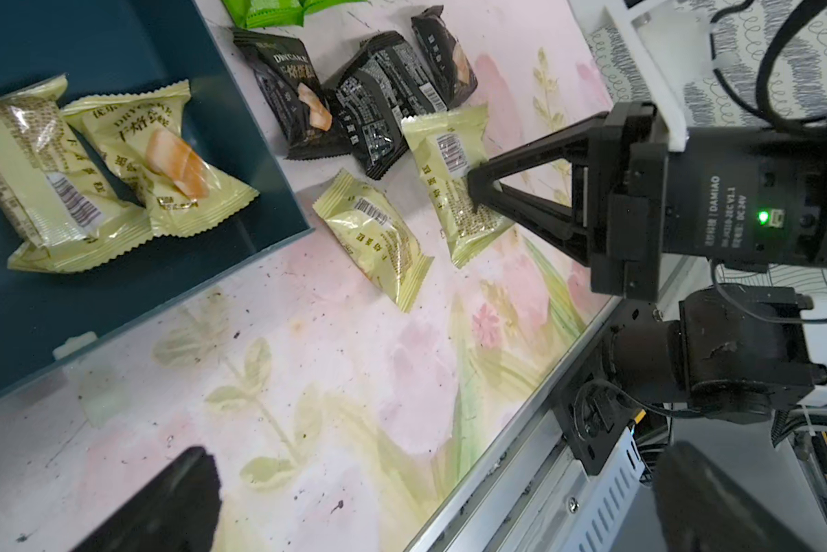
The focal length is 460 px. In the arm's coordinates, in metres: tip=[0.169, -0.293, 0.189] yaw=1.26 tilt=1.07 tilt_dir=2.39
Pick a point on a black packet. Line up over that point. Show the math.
Black packet: pixel (276, 56)
Spot straight below the gripper: (216, 457)
Error right in the image ≈ -0.015 m, ignoring height (the point only appears right of the landing spot because of the viewpoint)
Error up in the image ≈ 0.197 m
Image right, in the arm's axes = (cos(yaw), sin(yaw)) = (cos(1.26), sin(1.26)) = (0.306, 0.952)
Image up, in the arm's axes = (-sin(yaw), cos(yaw)) = (-0.952, 0.306)
Move = error right * image right + error up * image up = -0.015 * (0.306, 0.952) + 0.197 * (-0.952, 0.306) = (-0.192, 0.046) m
Target = tip + move = (0.169, -0.293) + (-0.192, 0.046) = (-0.023, -0.247) m
Length of the move = sqrt((-0.192)^2 + 0.046^2) = 0.197 m
Already lined up (within 0.02 m)? 0.197 >= 0.02, so no
